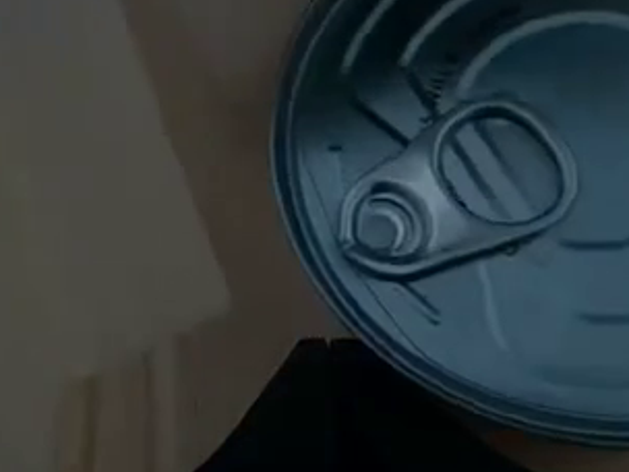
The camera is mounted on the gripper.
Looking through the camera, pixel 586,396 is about 9.1 cm away.
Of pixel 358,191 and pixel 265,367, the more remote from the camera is pixel 265,367.
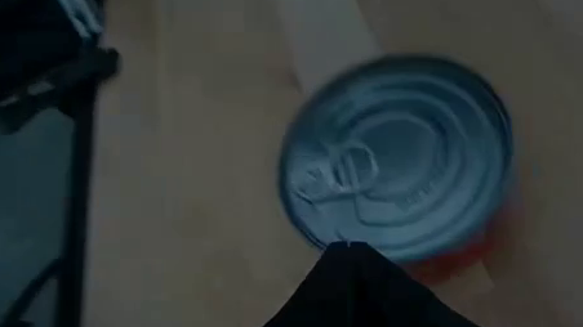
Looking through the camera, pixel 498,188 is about 13.0 cm away.
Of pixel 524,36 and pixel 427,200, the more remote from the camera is pixel 524,36.
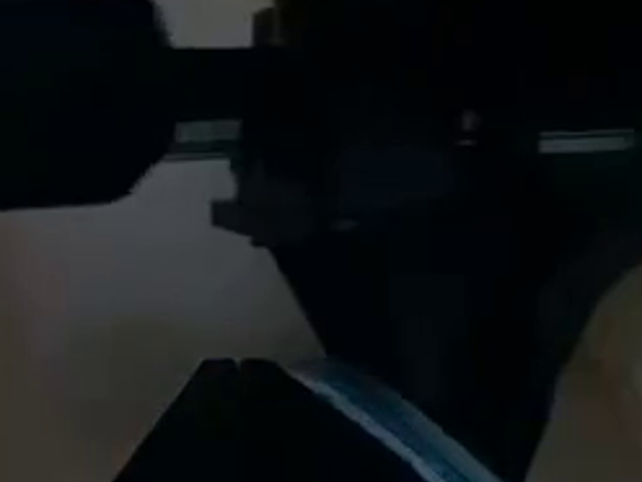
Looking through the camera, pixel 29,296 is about 19.1 cm away.
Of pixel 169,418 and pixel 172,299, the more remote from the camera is pixel 172,299.
